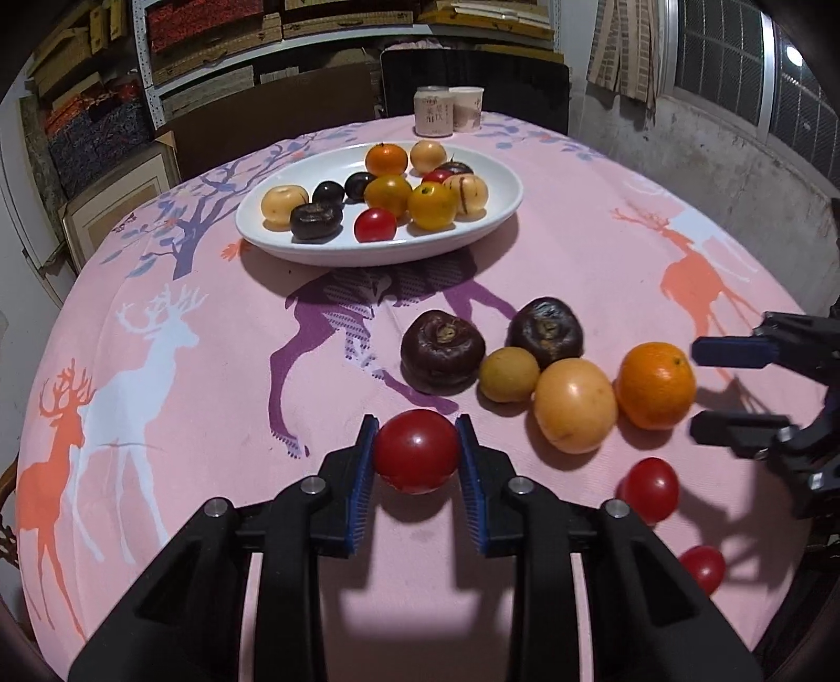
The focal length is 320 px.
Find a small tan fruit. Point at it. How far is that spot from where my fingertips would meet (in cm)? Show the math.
Where the fingertips would meet: pixel (414, 429), depth ≈ 13.1 cm
Small tan fruit: pixel (508, 374), depth ≈ 14.2 cm
Ahead = object depth - fingertip depth = 14.2 - 13.1 = 1.1 cm
Right of the fingertips ≈ 4.2 cm
Down from the fingertips ≈ -2.2 cm
Total distance = sqrt(ahead^2 + right^2 + down^2) = sqrt(1.1^2 + 4.2^2 + (-2.2)^2) = 4.9 cm
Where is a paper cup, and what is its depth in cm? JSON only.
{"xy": [468, 108], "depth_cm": 44.6}
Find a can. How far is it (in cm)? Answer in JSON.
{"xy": [433, 112], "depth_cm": 42.4}
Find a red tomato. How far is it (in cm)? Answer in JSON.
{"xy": [416, 451], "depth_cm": 10.0}
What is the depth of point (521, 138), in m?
0.451
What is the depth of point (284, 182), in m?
0.296
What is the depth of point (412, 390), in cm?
16.3
